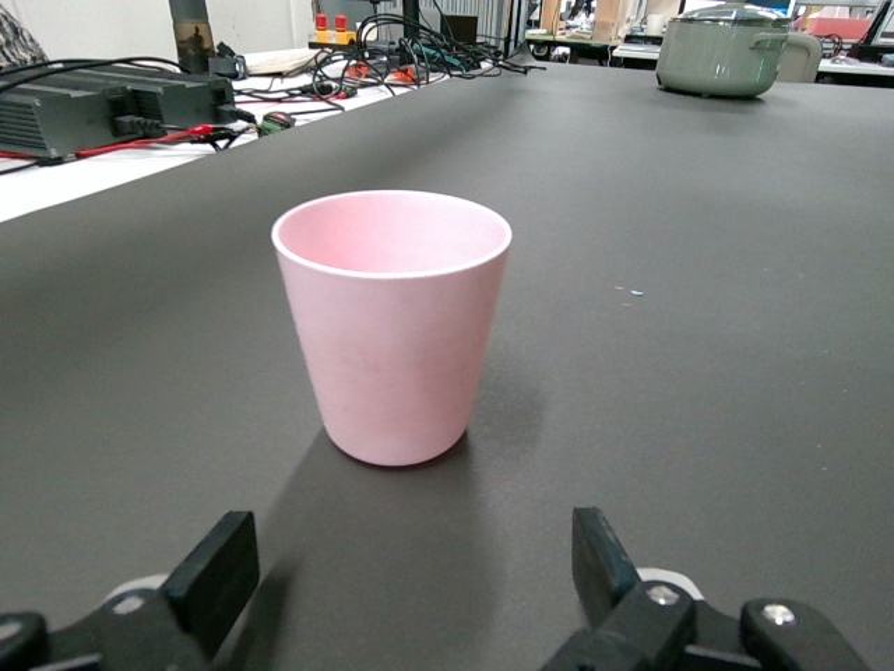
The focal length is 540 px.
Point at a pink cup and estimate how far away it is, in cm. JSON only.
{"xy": [368, 338], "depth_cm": 15.7}
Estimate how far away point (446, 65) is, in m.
1.286
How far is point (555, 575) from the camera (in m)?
0.161
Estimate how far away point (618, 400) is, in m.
0.235
